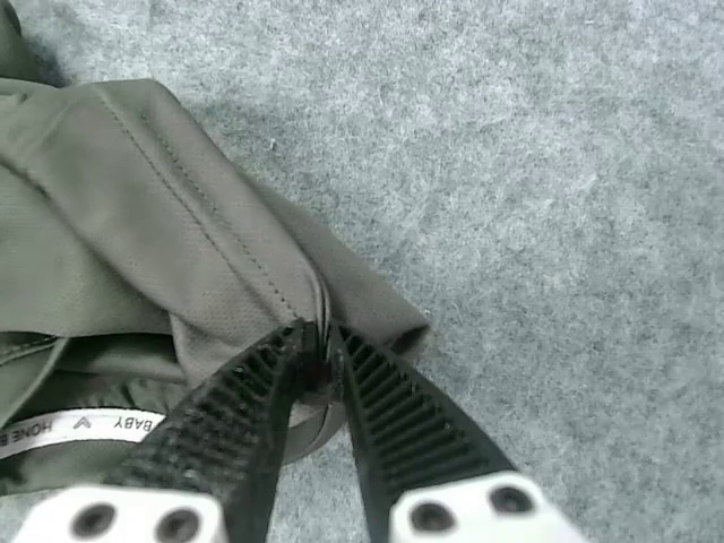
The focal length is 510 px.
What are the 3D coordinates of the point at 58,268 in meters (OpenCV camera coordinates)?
(-0.082, 0.001, 0.143)

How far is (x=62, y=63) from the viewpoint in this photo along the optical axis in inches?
7.46

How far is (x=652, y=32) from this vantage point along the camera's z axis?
167mm

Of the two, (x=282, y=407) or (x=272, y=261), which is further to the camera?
(x=272, y=261)

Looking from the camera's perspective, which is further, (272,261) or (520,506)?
(272,261)

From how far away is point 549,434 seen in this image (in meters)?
0.160

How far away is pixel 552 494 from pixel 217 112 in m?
0.167

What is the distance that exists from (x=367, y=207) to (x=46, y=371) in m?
0.106

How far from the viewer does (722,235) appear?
159 mm

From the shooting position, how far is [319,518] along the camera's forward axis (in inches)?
6.53

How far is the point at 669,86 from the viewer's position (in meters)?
0.165

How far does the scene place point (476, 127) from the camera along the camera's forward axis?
17.0 cm

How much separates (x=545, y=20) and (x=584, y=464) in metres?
0.142

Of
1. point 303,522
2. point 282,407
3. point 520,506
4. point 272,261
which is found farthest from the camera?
point 303,522

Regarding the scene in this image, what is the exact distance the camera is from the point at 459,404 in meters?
0.164

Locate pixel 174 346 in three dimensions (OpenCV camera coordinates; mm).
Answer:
(-53, 24, 151)

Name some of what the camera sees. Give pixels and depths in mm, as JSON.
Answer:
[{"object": "white neck tape", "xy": [79, 428], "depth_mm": 147}]

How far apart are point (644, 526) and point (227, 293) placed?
0.465 ft
